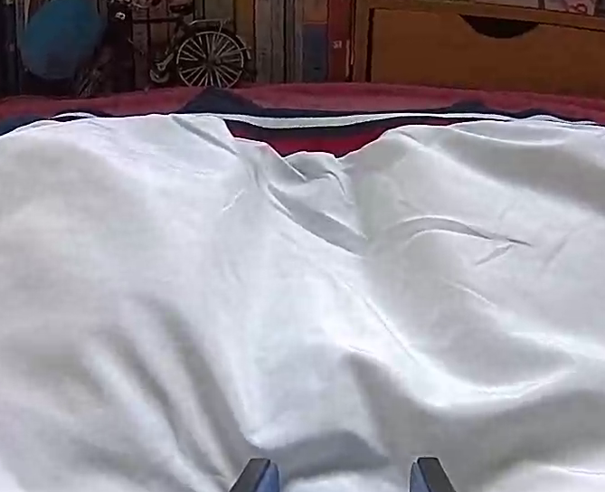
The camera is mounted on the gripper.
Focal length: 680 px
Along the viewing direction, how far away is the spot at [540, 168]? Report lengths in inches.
~10.0 inches
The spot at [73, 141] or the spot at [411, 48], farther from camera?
the spot at [411, 48]
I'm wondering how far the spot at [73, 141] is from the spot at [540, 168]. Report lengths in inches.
~7.1 inches
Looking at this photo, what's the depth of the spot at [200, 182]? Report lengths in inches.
~9.9 inches
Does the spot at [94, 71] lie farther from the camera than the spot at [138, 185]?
yes
